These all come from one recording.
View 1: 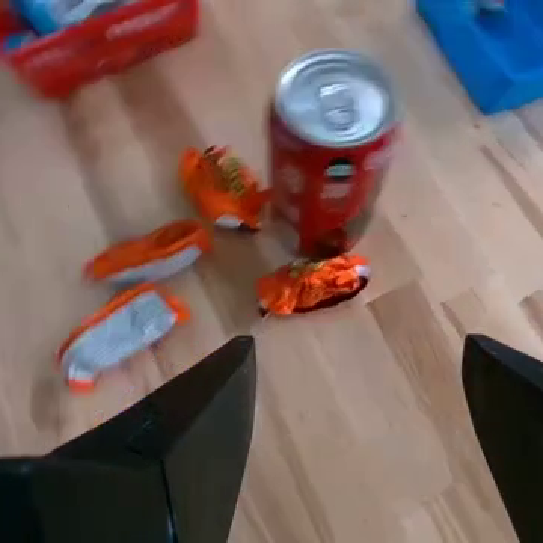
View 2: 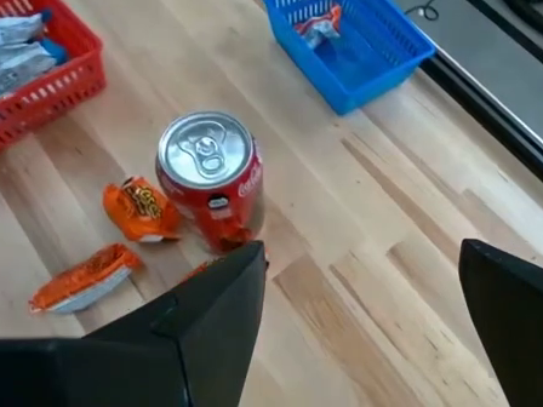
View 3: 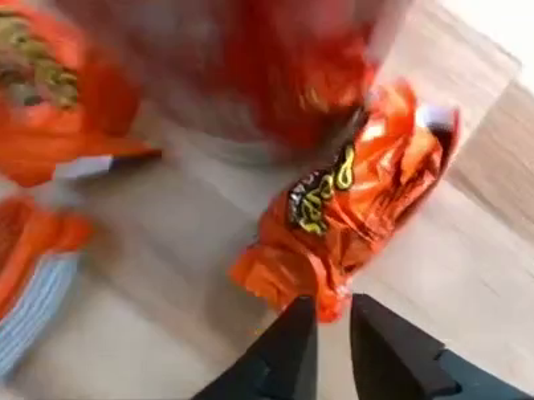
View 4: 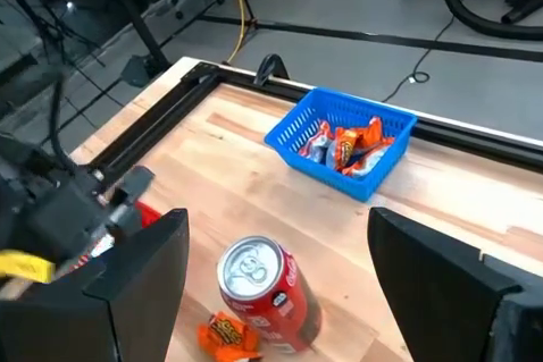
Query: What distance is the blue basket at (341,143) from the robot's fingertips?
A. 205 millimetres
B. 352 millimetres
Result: B
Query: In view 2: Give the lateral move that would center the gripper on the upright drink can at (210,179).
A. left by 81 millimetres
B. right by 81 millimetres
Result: A
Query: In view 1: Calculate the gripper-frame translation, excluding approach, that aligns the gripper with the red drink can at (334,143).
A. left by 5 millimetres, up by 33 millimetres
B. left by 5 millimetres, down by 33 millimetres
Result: A
